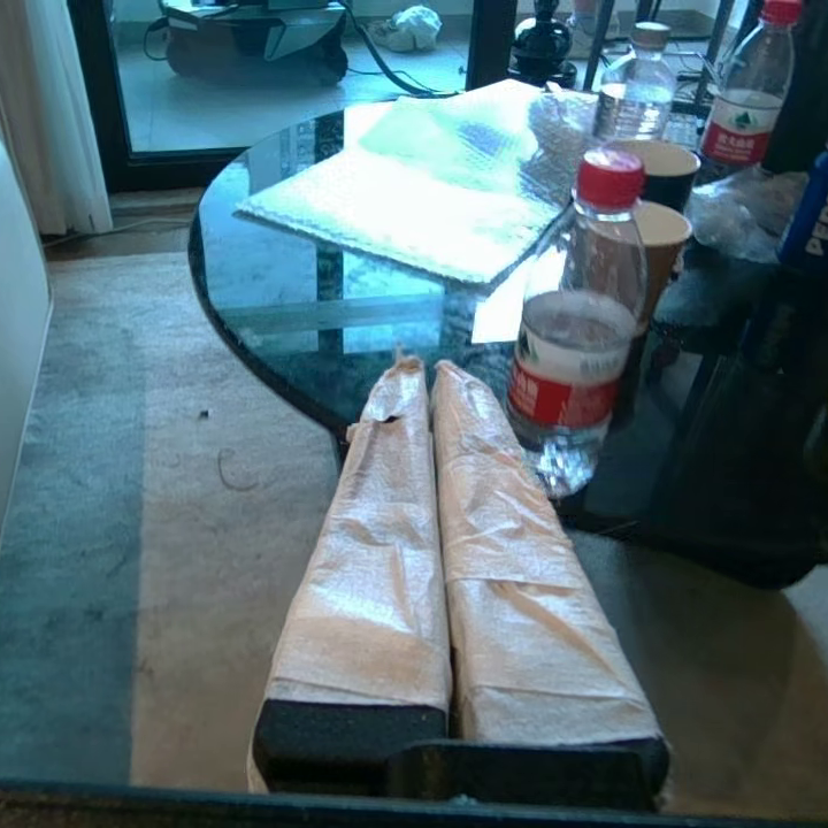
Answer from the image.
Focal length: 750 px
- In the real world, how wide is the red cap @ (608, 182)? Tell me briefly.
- In reality, the red cap @ (608, 182) is 0.033 m wide.
